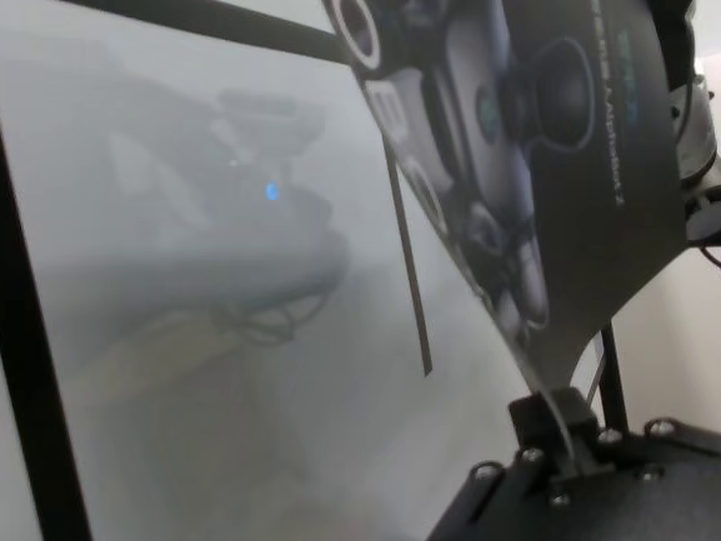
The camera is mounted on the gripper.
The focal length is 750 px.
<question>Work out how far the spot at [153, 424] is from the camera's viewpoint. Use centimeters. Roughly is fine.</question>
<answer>24 centimeters</answer>
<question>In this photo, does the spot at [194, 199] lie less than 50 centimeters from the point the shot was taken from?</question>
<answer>Yes</answer>
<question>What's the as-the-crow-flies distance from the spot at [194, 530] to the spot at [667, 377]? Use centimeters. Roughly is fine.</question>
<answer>152 centimeters</answer>
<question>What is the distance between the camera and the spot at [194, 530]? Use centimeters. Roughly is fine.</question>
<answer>26 centimeters</answer>
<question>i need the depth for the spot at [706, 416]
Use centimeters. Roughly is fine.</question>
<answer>157 centimeters</answer>
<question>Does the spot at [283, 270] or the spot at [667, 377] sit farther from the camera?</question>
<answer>The spot at [667, 377]</answer>
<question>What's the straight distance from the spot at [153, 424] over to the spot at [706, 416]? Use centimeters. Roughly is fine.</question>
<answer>156 centimeters</answer>
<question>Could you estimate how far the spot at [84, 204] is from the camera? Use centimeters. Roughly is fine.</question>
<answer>23 centimeters</answer>
